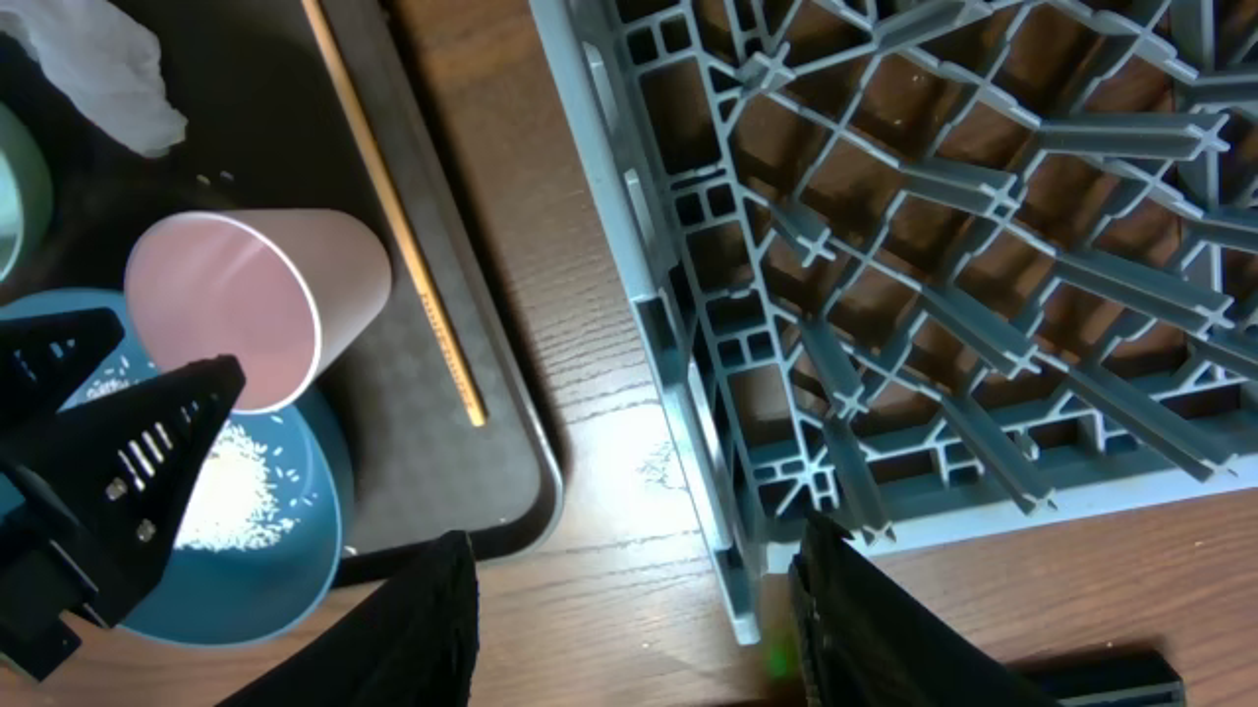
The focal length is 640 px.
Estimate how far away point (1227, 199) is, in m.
0.244
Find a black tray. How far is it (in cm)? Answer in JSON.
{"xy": [268, 148], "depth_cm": 29.3}
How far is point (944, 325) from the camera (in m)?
0.263
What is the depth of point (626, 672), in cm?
38.3
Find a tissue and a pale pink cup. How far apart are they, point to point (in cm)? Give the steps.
Tissue: at (93, 50), depth ≈ 27.8 cm
Pale pink cup: at (256, 285), depth ≈ 24.2 cm
Gap across the image ≈ 14.2 cm
Depth gap = 27.8 - 24.2 = 3.6 cm
Distance = √(gap across the image² + depth gap²) = √(14.2² + 3.6²) = 14.6 cm
